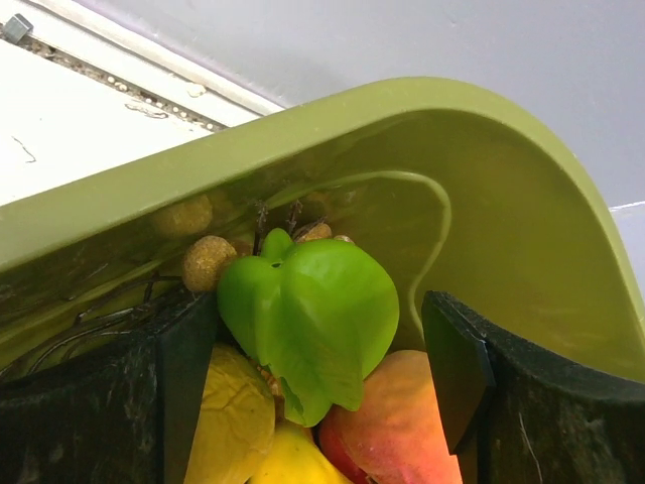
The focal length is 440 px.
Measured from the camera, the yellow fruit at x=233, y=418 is 147 millimetres away.
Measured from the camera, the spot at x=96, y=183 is 71 millimetres away.
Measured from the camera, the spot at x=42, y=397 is 63 millimetres away.
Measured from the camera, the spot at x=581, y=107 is 223 millimetres away.
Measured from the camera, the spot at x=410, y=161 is 138 millimetres away.
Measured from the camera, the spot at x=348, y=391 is 143 millimetres away.
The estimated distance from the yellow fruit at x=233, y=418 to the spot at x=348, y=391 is 40 millimetres.
